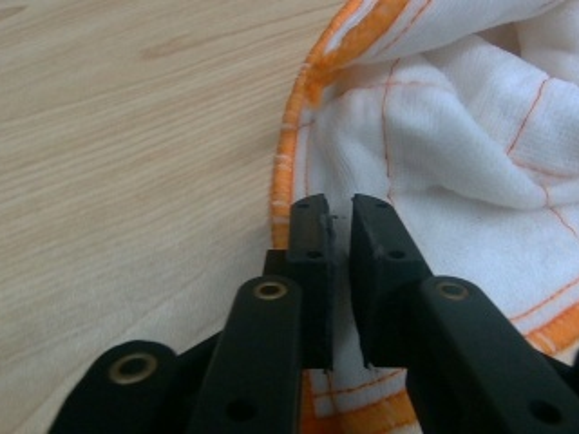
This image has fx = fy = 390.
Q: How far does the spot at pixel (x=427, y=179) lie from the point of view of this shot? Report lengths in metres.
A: About 0.109 m.
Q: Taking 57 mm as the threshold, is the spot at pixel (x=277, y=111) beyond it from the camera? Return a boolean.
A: True
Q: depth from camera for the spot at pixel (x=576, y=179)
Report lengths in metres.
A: Looks like 0.107 m.
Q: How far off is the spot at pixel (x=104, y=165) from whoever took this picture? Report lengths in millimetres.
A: The spot at pixel (x=104, y=165) sits about 131 mm away.
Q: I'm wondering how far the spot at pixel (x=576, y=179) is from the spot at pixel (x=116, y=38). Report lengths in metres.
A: Somewhere around 0.170 m.
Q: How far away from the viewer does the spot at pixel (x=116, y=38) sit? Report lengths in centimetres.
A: Depth: 15.9 cm.
